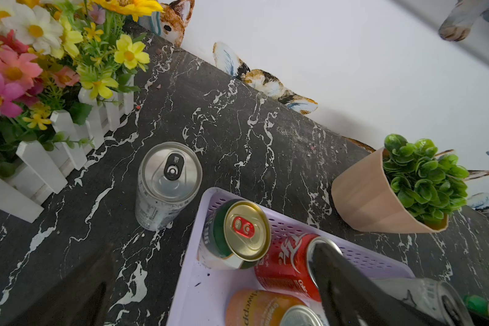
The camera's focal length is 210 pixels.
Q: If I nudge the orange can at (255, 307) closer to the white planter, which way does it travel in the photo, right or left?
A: Left.
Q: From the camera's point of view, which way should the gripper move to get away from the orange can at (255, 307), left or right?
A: Left.
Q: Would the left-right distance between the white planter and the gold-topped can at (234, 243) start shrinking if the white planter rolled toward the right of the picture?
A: Yes.
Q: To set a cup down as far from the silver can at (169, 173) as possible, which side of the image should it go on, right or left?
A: Right.
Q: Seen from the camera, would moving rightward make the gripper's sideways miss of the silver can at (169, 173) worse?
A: Yes.
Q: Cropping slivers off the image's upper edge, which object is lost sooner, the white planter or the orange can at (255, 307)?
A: The white planter.
